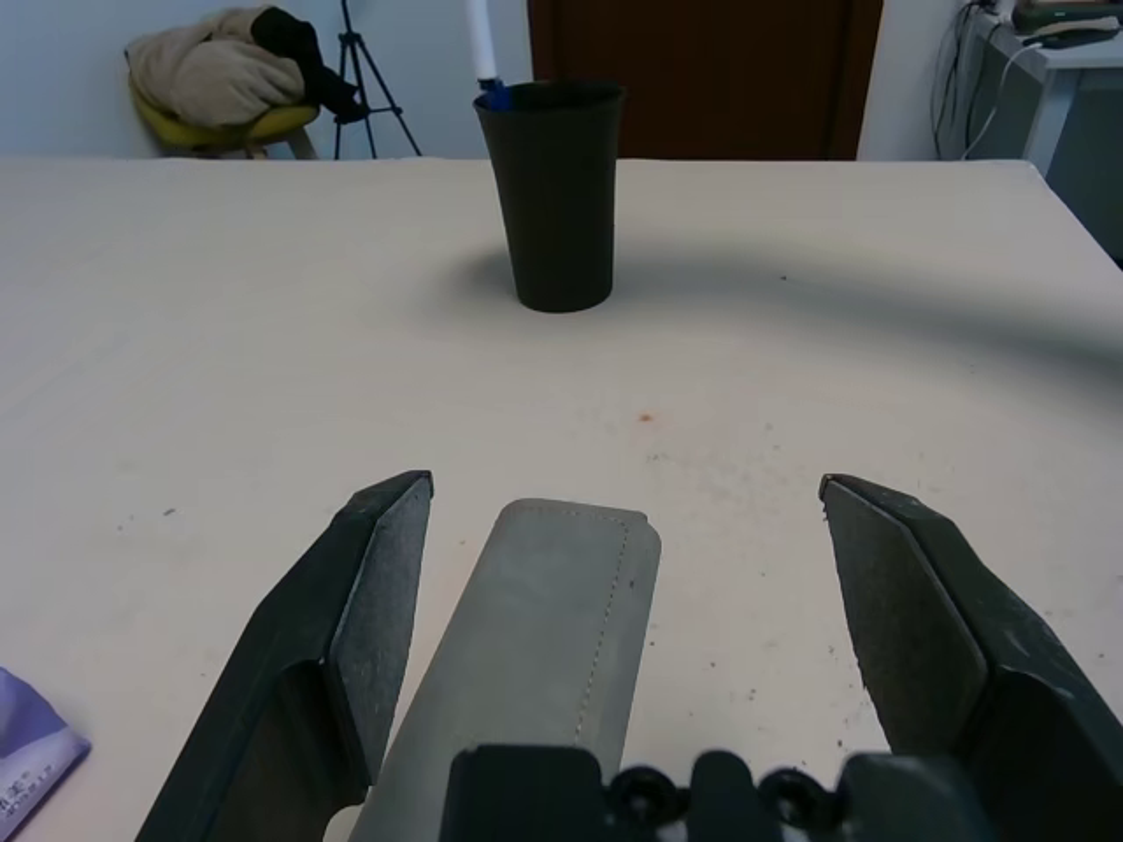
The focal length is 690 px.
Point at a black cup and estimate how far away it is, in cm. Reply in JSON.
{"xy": [551, 144], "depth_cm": 34.0}
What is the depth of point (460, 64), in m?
2.031
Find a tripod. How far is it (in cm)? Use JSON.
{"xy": [353, 44], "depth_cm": 196.5}
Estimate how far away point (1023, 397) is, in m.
0.303
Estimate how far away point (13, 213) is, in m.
0.678
